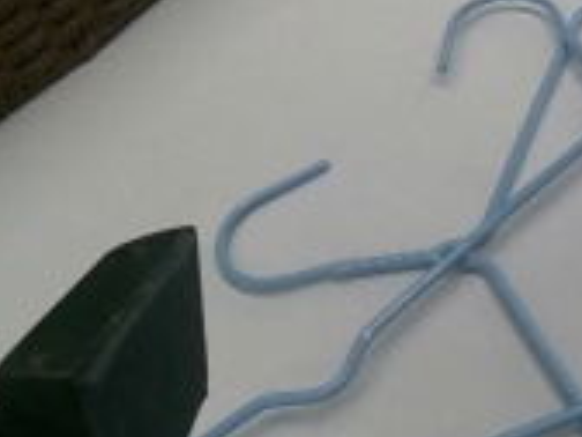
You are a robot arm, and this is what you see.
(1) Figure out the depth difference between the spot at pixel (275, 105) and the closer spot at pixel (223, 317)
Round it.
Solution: about 7 centimetres
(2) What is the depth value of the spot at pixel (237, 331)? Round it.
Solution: about 27 centimetres
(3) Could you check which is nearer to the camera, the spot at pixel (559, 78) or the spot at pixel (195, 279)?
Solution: the spot at pixel (195, 279)
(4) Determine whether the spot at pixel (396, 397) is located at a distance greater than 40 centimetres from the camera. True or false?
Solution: false
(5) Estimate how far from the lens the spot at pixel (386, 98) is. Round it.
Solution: about 32 centimetres
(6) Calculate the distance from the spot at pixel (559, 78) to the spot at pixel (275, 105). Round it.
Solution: about 12 centimetres
